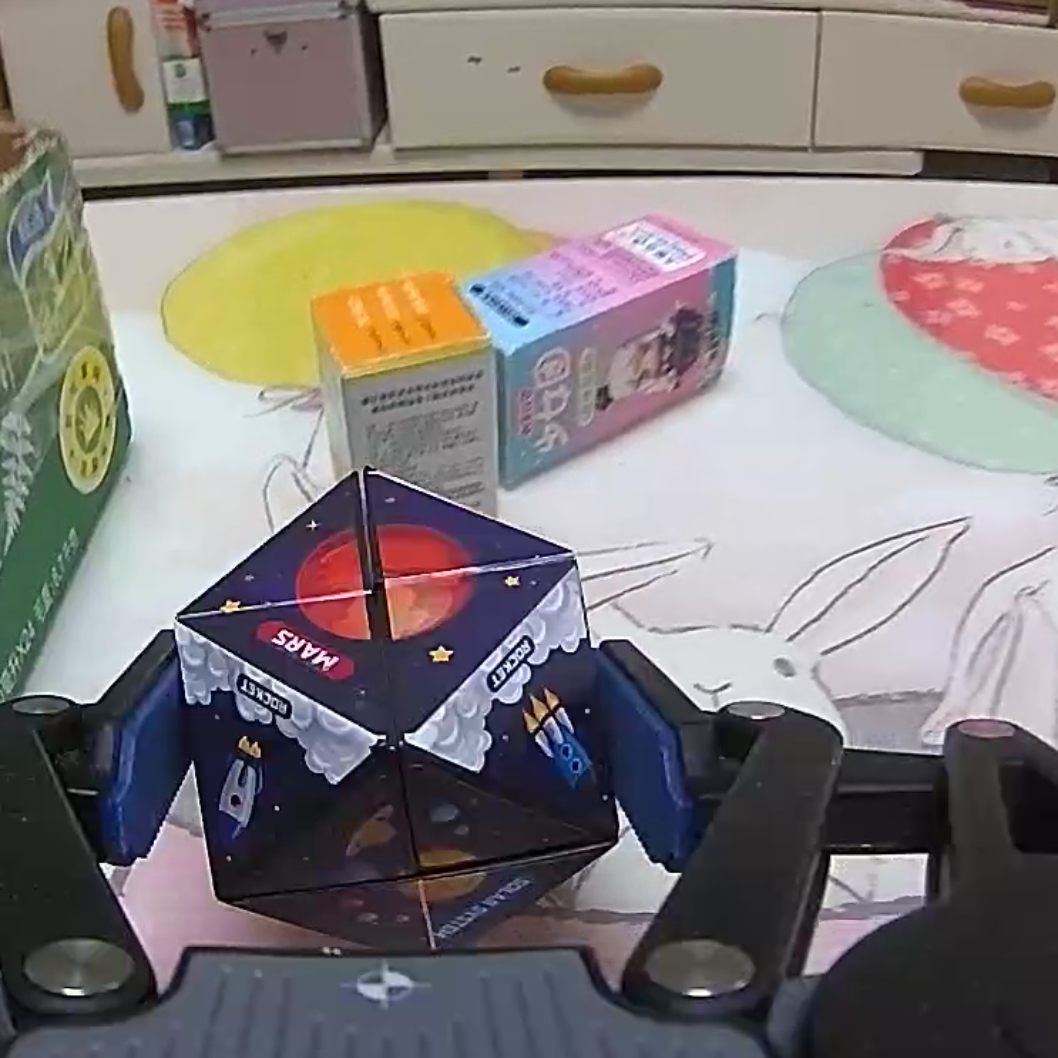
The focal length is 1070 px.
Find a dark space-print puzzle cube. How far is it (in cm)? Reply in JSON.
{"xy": [402, 769], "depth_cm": 11.5}
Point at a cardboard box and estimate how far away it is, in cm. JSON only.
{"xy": [402, 352], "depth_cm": 25.3}
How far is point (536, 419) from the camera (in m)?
0.28
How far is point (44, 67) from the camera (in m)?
1.29
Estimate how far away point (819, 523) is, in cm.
26.4
